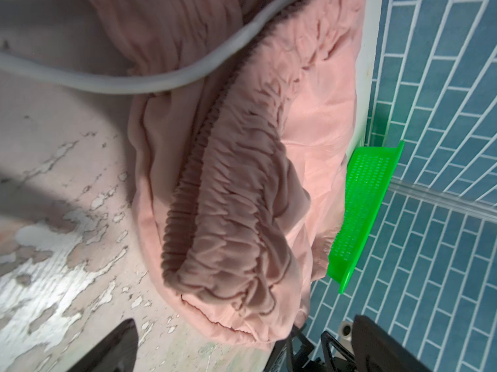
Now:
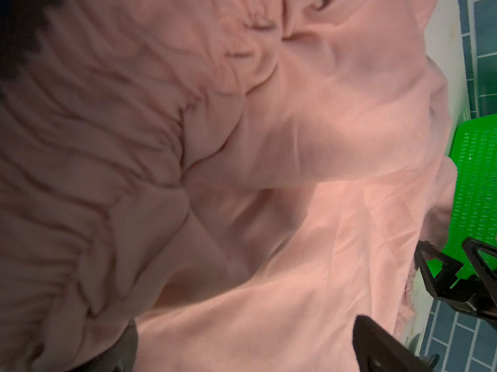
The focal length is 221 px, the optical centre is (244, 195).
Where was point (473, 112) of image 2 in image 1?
[366, 144]
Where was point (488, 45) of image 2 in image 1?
[384, 95]
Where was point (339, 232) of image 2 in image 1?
hidden
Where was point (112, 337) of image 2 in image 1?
moved
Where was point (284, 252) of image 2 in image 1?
hidden
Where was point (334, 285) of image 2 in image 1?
hidden
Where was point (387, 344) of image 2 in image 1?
on the gripper
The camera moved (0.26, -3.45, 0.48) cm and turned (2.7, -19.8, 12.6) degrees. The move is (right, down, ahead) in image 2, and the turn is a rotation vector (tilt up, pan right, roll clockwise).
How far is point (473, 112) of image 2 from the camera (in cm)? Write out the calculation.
Match in image 1: (366, 144)
Lens distortion: small
Corrected for the turn = (366, 144) rotated by (-2.7, 19.8, -12.6) degrees = (472, 99)
Disparity in y = 99 - 112 = -13 px
Pixels from centre = 99 - 195 = -96 px
Depth = (focal length * move down - pixels from centre * move ahead) / disparity = (221 * (-3.45) - (-96) * 0.48) / (-13) = (-762.45 - (-46.08)) / (-13) = -716.37 / (-13) = 55.1 cm
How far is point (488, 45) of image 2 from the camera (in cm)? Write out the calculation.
Match in image 1: (384, 95)
Lens distortion: small, but non-square pixels can throw off triangulation
Estimated depth ≈ 39.2 cm
